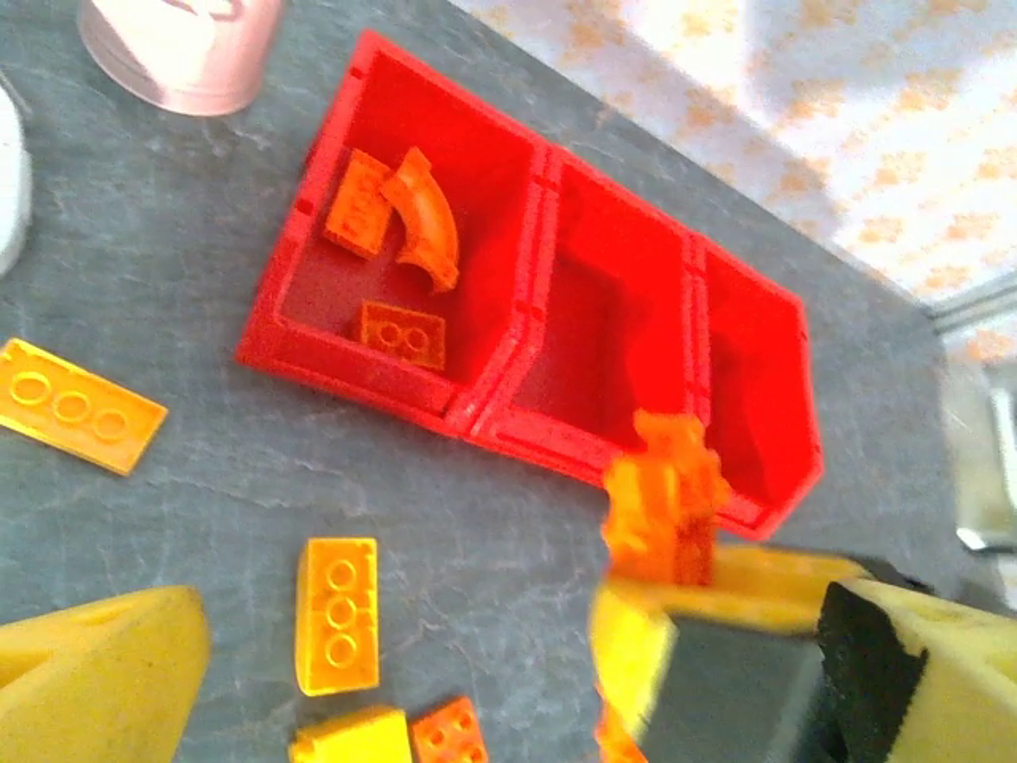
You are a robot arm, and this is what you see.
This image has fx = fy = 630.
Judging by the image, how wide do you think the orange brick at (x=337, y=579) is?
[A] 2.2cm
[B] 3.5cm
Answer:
B
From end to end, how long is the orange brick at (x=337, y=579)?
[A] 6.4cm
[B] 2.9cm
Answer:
A
